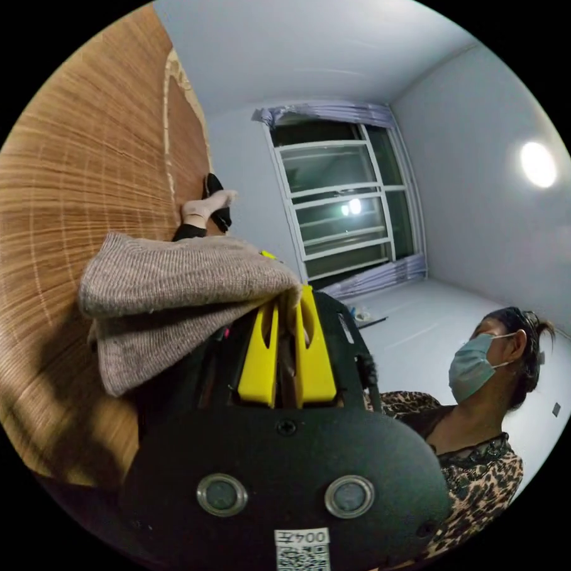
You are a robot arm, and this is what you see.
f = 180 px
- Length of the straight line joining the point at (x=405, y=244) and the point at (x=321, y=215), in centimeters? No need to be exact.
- That's roughly 170 centimeters.
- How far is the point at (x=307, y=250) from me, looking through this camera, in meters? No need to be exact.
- Roughly 2.68 meters from the viewpoint.
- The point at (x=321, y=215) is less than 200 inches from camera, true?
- yes
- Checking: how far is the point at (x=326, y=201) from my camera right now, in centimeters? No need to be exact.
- It's 247 centimeters away.
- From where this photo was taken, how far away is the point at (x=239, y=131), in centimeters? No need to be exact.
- The camera is 193 centimeters from the point at (x=239, y=131).
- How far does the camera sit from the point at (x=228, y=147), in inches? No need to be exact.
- 78 inches.
